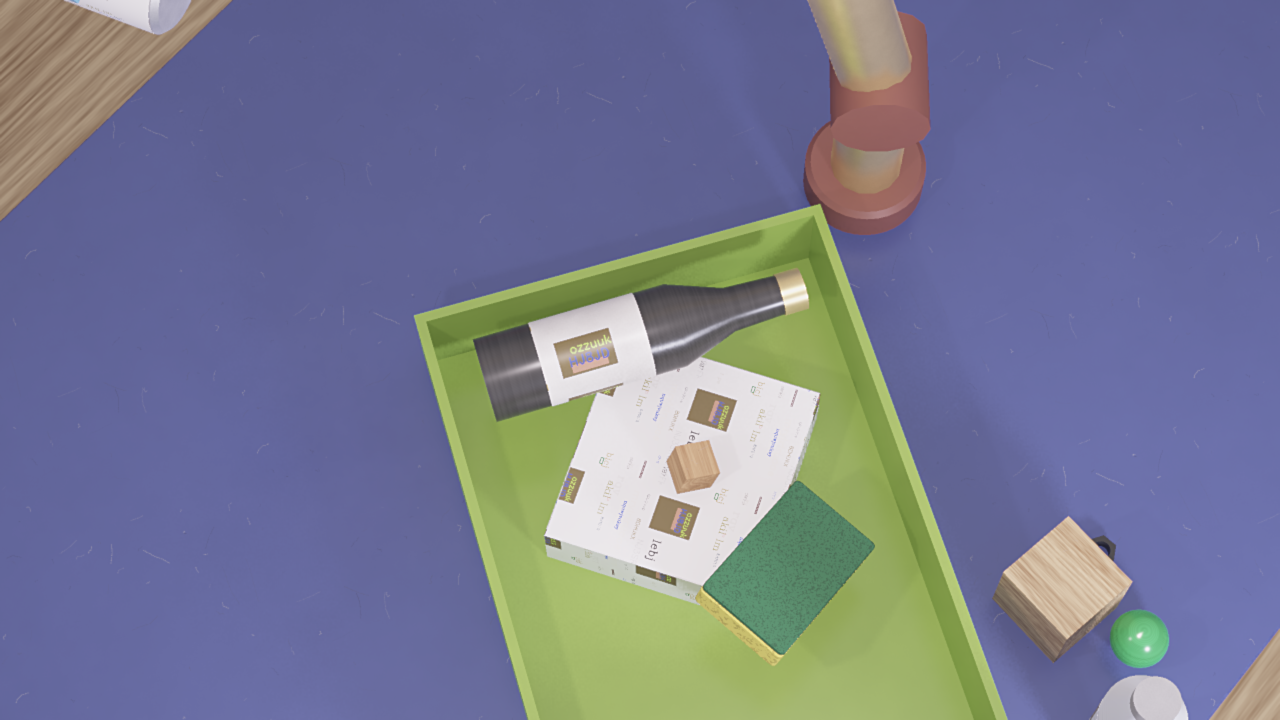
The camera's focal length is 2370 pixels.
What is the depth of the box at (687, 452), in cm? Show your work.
Physical size ≈ 16.7 cm
Edge pixels: (643, 586), (718, 362)
Size in the image = √((718 - 643)² + (586 - 362)²) = 236 px
Distance = focal length · physical size / size in the image = 2370 · 16.7 / 236 = 167.7 cm
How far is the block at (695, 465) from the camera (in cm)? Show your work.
Physical size ≈ 3.3 cm
Edge pixels: (669, 471), (716, 462)
Size in the image = √((716 - 669)² + (471 - 462)²) = 48 px
Distance = focal length · physical size / size in the image = 2370 · 3.3 / 48 = 162.9 cm
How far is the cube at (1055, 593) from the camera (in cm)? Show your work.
Physical size ≈ 8.0 cm
Edge pixels: (1019, 627), (1101, 551)
Size in the image = √((1101 - 1019)² + (627 - 551)²) = 112 px
Distance = focal length · physical size / size in the image = 2370 · 8.0 / 112 = 169.3 cm
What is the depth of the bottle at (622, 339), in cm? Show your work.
Physical size ≈ 23.1 cm
Edge pixels: (484, 380), (804, 287)
Size in the image = √((804 - 484)² + (380 - 287)²) = 333 px
Distance = focal length · physical size / size in the image = 2370 · 23.1 / 333 = 164.4 cm
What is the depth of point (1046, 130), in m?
1.796
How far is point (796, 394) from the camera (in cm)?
166.1
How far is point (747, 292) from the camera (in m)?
1.639
